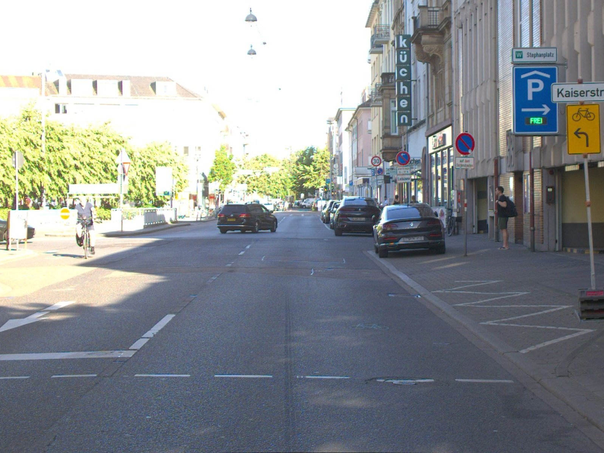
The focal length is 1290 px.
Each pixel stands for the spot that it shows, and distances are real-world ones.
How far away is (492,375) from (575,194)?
22355mm

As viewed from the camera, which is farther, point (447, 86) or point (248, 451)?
point (447, 86)

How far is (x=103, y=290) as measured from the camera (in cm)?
2265

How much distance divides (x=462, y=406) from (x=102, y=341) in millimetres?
5644

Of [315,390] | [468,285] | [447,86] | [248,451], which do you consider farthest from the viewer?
[447,86]

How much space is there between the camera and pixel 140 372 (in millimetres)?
11547

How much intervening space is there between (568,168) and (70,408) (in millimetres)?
25300

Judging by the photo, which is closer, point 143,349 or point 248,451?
point 248,451

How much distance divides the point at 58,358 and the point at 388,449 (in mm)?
5405

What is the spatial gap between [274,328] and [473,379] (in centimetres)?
453

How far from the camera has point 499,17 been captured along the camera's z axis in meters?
42.5

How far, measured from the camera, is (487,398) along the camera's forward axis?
10.3 metres

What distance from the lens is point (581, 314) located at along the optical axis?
16907mm

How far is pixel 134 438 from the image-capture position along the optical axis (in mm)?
8456

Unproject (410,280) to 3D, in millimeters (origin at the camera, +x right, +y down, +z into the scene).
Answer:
(2208, 1086, 26312)

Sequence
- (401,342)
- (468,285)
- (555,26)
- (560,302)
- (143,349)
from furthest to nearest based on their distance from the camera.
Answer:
1. (555,26)
2. (468,285)
3. (560,302)
4. (401,342)
5. (143,349)

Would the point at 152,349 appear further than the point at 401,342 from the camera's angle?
No

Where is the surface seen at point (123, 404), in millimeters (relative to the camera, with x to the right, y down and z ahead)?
(-1338, 1326, 9692)

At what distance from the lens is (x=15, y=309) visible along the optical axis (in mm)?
19401

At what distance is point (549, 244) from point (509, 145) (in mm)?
7884

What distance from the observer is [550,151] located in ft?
109

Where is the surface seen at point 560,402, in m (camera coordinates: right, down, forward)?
(2.06, 1.39, 10.28)

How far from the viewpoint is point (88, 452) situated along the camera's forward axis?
7965mm
